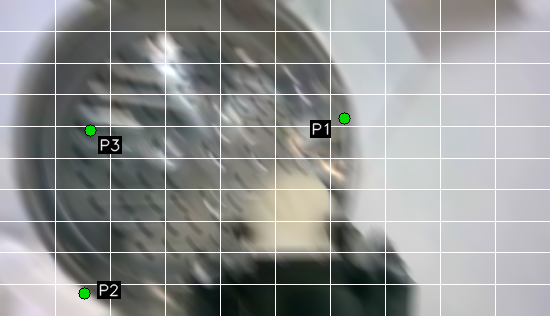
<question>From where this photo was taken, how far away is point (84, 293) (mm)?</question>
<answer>211</answer>
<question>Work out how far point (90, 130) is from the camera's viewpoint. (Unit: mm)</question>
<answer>254</answer>
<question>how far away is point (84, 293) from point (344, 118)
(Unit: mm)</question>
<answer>289</answer>
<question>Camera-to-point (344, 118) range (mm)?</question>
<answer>322</answer>
